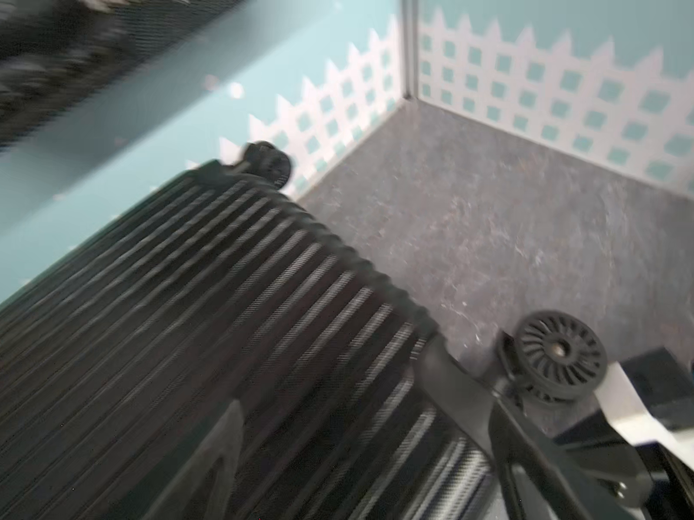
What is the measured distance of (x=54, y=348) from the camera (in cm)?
27.2

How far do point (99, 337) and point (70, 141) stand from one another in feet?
0.828

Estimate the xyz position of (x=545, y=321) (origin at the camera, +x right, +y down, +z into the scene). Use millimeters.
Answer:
(252, 72, 357)

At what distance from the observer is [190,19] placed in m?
0.240

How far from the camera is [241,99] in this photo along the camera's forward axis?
471 millimetres

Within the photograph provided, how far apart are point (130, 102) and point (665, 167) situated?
814 mm

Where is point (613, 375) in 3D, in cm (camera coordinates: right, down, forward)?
(15.8, 6.4, 16.6)

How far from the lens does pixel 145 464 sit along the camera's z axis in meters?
0.213

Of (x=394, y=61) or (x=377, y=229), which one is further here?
(x=394, y=61)

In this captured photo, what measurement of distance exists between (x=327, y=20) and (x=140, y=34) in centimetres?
37.6

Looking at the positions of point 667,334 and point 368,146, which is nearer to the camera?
point 667,334

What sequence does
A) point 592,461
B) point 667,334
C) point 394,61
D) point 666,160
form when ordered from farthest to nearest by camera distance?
1. point 394,61
2. point 666,160
3. point 667,334
4. point 592,461

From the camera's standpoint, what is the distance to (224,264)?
274mm

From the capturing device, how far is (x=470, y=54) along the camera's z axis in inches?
22.56

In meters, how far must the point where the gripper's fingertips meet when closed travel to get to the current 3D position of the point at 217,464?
0.044

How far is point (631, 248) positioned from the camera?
394mm

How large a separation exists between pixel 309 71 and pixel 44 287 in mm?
472

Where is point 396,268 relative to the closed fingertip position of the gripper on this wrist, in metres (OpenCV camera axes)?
(0.075, -0.037, 0.359)

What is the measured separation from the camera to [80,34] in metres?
0.209

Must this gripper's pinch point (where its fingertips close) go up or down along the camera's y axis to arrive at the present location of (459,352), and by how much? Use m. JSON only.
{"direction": "down", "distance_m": 0.064}

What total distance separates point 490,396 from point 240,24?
0.523 meters

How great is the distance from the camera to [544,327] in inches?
13.89

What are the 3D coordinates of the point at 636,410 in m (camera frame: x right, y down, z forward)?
(0.156, 0.076, 0.151)

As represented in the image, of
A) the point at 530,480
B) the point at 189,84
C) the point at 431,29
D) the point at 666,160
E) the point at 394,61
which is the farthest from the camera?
the point at 394,61

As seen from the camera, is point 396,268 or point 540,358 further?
point 396,268

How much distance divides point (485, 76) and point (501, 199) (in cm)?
27.8

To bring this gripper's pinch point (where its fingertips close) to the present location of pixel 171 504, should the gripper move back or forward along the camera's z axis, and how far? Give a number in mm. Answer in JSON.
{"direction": "back", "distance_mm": 28}
